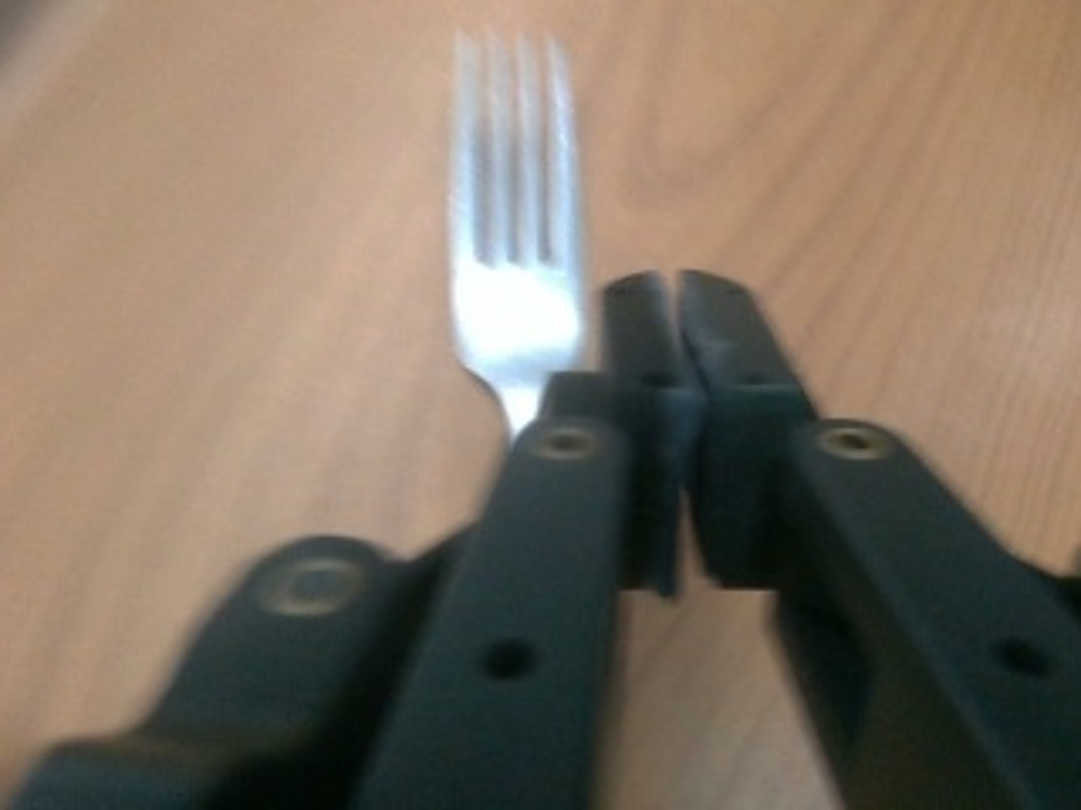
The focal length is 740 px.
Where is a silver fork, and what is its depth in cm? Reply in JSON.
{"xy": [515, 217], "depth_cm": 14.0}
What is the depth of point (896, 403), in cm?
14.5
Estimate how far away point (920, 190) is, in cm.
15.3
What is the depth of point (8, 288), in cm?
12.6
